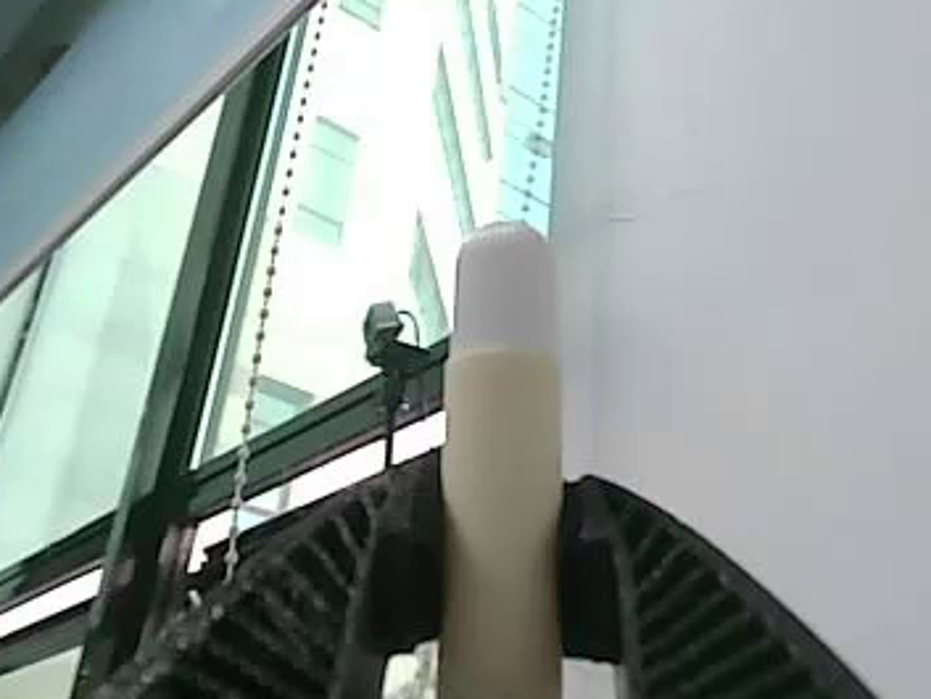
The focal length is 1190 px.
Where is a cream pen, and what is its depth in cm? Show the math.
Position in the image: (507, 396)
Opposite edges: (444, 560), (555, 560)
Size in pixels = 555 − 444 = 111 px
Physical size ≈ 1.2 cm
Distance from the camera = focal length × physical size / size in pixels = 1190 × 1.2 / 111 = 12.9 cm
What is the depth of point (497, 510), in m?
0.127
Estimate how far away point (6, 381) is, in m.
2.030
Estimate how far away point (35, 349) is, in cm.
201.6
